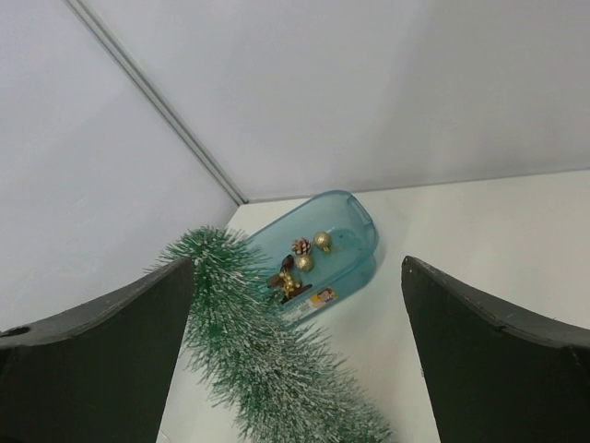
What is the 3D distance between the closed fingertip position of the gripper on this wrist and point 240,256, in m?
0.079

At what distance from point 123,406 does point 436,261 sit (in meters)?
0.590

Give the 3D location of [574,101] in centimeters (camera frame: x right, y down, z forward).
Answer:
(41.4, -18.4, 53.5)

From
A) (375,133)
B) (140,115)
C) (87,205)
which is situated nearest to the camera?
(375,133)

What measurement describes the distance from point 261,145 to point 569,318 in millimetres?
717

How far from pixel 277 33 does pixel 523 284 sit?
0.590 metres

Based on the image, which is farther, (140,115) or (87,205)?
(140,115)

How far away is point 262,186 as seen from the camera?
3.475 feet

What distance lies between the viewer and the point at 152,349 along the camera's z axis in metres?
0.108

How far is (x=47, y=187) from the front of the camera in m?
0.773

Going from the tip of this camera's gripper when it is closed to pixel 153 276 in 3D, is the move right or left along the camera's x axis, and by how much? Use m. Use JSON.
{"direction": "left", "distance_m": 0.046}

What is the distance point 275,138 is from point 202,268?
2.321ft

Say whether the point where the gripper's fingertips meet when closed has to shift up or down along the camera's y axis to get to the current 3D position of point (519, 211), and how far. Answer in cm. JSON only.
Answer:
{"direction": "up", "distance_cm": 3.6}

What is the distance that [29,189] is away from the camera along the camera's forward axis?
2.459 feet

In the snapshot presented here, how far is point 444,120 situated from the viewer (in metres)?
0.652

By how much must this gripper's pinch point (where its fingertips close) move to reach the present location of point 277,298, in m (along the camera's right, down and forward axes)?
(-0.043, 0.133, 0.571)

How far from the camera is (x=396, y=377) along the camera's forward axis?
0.509m

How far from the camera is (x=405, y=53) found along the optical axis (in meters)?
0.594

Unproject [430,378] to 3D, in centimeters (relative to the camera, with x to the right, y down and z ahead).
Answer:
(4.3, 5.1, 11.7)

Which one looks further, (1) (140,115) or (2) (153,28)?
(1) (140,115)

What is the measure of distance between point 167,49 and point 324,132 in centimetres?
40.6

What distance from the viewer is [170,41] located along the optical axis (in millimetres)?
791

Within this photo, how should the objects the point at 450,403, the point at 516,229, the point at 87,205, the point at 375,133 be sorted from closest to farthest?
the point at 450,403 < the point at 516,229 < the point at 375,133 < the point at 87,205

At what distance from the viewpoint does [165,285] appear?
0.118 m

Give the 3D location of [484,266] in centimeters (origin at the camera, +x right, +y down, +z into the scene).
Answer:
(28.9, 6.7, 55.9)

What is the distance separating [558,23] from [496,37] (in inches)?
2.84
